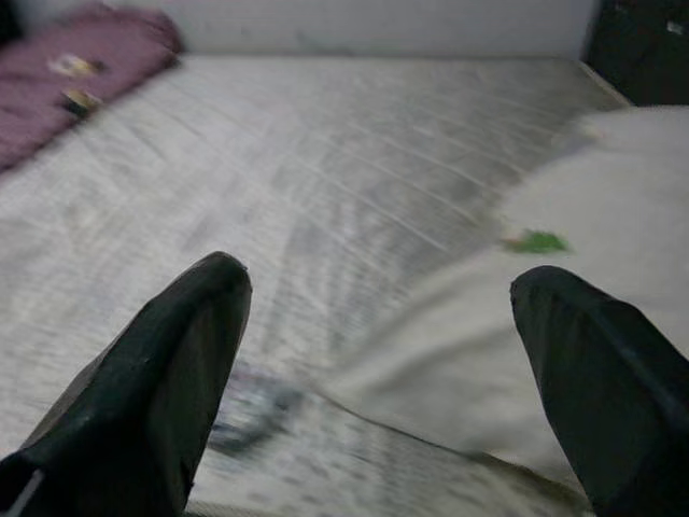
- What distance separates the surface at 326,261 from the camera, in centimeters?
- about 55.7 cm
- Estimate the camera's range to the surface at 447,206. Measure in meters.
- about 0.654 m
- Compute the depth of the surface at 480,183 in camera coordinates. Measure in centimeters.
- about 70.4 cm
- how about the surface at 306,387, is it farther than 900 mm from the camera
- no
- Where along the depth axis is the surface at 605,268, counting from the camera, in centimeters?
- about 31.7 cm
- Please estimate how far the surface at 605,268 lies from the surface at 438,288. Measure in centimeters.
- about 12.2 cm
